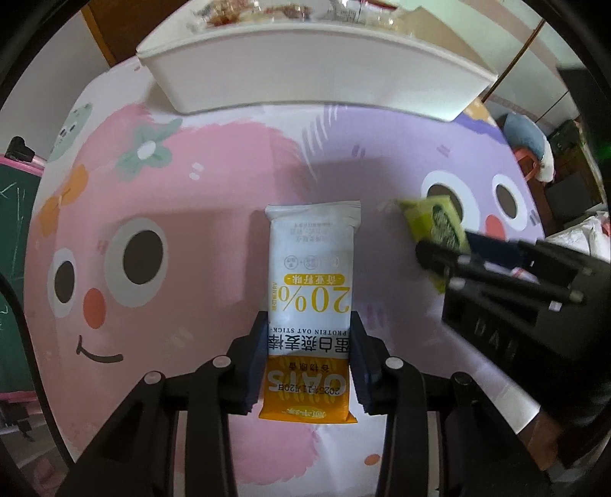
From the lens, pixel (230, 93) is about 15.7 centimetres away.
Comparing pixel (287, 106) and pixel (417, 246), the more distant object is pixel (287, 106).
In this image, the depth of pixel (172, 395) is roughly 6.2 centimetres.
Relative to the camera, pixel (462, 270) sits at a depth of 8.9 centimetres.
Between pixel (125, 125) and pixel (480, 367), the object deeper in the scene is pixel (125, 125).
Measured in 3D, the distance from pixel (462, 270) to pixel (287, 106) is 18.9 centimetres.
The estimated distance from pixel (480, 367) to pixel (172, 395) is 21.5 centimetres.
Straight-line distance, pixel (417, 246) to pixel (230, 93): 19.3 centimetres.
